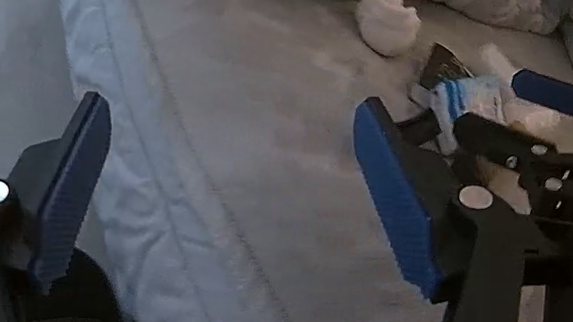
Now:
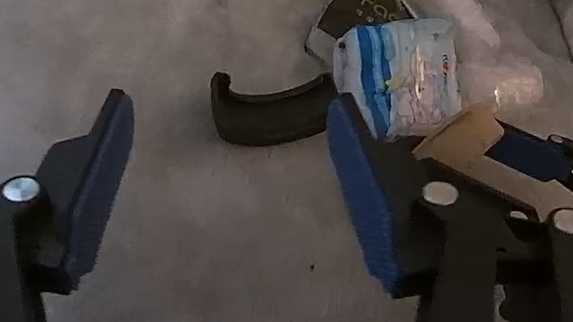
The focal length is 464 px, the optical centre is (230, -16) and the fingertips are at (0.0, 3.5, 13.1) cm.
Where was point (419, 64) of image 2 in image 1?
[479, 101]
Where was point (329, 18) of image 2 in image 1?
[424, 79]
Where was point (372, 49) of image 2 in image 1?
[453, 93]
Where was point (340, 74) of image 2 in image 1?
[436, 108]
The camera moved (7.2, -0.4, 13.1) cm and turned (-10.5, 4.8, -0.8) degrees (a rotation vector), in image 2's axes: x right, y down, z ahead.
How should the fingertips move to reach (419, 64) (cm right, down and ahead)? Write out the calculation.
In image 1: (479, 101)
Lens distortion: too large to triangulate
Estimated depth ≈ 19.3 cm
Right of the camera ≈ 8.4 cm
Down from the camera ≈ 3.6 cm
Offset = (right, down, depth) - fingertips = (8.4, 3.6, 19.3) - (0.0, 3.5, 13.1) = (8.4, 0.1, 6.2) cm
Between the fingers? no
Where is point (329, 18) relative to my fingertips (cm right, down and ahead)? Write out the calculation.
In image 1: (424, 79)
Lens distortion: too large to triangulate
Estimated depth ≈ 21.3 cm
Right of the camera = (x - centre x) * depth / focal length = (329 - 230) * 21.3 / 464 = 4.5 cm
Down from the camera = (y - centre y) * depth / focal length = (18 - (-16)) * 21.3 / 464 = 1.6 cm
Offset = (right, down, depth) - fingertips = (4.5, 1.6, 21.3) - (0.0, 3.5, 13.1) = (4.5, -1.9, 8.2) cm
Between the fingers? no
